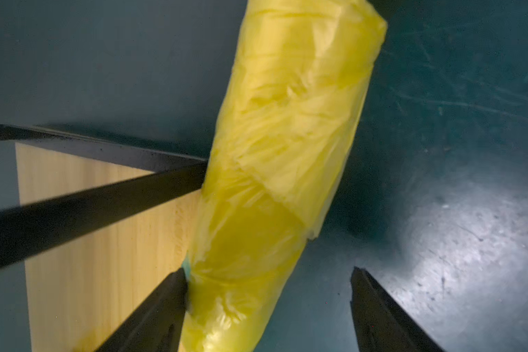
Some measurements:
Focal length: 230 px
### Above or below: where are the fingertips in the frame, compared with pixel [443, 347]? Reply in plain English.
In the frame, the fingertips are above pixel [443, 347].

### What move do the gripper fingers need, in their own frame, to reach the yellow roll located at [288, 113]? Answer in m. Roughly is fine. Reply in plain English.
Travel 0.01m right, 0.07m up and 0.01m forward.

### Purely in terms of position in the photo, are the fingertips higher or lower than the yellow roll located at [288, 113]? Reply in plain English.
In the photo, the fingertips appear lower than the yellow roll located at [288, 113].

